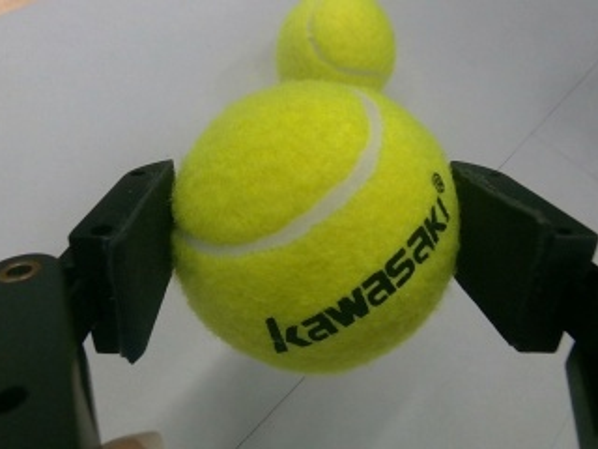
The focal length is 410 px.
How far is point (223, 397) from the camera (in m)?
0.167
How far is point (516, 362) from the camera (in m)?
0.185
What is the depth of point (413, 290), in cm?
8.6
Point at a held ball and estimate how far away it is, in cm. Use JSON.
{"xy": [337, 38], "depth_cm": 19.6}
